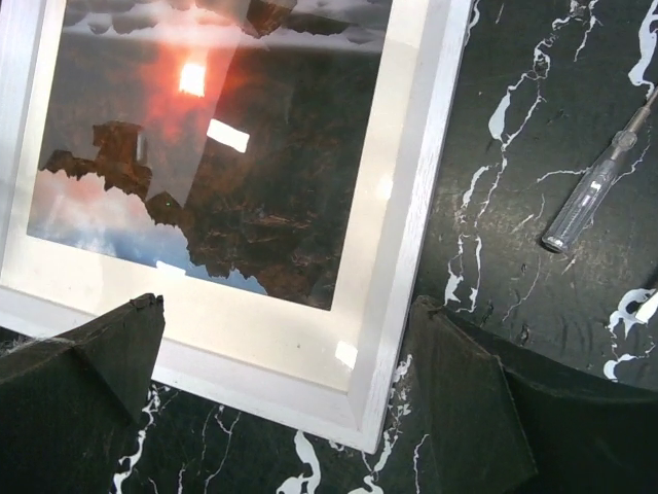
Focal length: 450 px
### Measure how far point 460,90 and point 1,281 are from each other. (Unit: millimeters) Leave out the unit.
370

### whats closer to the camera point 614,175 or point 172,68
point 614,175

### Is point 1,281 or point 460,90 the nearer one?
point 460,90

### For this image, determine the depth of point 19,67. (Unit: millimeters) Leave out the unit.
332

